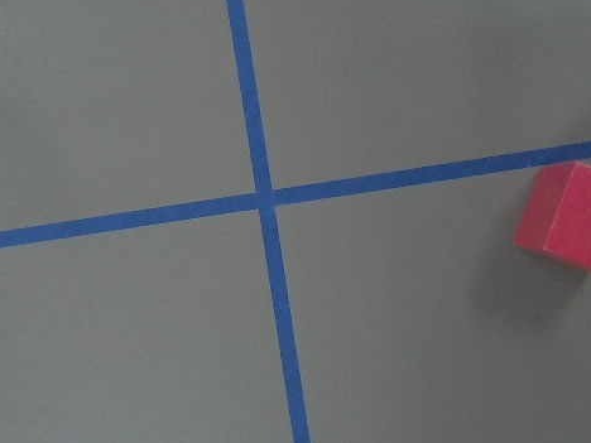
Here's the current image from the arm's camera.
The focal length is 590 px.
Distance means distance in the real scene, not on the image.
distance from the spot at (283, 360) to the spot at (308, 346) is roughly 18 millimeters
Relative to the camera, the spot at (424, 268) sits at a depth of 355 millimeters.
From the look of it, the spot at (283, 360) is 360 millimeters from the camera.
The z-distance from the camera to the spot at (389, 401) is 359 millimeters.
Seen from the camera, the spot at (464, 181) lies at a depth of 352 millimeters.
